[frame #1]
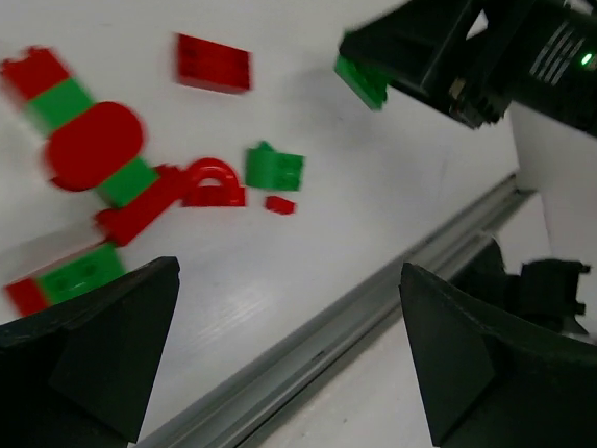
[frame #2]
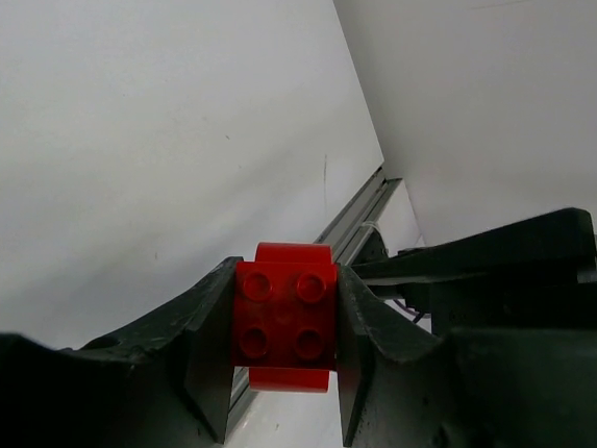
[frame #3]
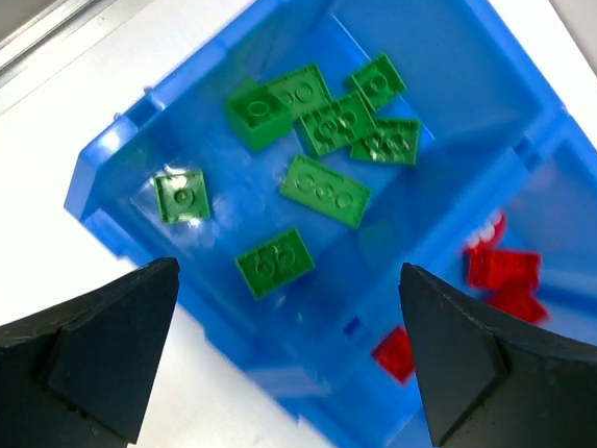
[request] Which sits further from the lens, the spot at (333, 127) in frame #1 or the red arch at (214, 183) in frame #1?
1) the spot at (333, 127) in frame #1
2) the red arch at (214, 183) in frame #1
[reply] 1) the spot at (333, 127) in frame #1
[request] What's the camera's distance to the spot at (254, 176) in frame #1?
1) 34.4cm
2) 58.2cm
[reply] 1) 34.4cm
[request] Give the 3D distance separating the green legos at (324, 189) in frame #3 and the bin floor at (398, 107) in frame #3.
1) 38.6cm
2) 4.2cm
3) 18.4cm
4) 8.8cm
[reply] 4) 8.8cm
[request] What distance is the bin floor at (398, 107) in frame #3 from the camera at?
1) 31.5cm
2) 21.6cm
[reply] 1) 31.5cm
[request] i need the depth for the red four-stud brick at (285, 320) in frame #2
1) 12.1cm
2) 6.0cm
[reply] 1) 12.1cm
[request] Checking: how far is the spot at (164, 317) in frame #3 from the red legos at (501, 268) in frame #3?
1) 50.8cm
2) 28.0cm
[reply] 2) 28.0cm
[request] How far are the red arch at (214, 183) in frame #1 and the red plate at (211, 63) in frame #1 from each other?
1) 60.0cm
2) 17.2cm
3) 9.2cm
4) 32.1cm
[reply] 3) 9.2cm
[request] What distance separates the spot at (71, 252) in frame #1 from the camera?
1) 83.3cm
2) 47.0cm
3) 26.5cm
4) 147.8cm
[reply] 3) 26.5cm
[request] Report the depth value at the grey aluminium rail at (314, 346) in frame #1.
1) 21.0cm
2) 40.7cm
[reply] 2) 40.7cm
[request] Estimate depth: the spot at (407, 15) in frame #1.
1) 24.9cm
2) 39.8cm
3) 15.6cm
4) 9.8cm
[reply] 1) 24.9cm
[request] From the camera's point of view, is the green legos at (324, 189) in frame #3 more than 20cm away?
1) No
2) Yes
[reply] 2) Yes
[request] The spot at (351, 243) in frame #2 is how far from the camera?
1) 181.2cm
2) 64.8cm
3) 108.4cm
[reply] 2) 64.8cm
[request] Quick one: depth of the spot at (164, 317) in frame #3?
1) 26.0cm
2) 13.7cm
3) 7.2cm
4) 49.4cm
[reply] 2) 13.7cm
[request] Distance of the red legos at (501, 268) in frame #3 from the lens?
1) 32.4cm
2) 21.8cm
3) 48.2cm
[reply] 1) 32.4cm
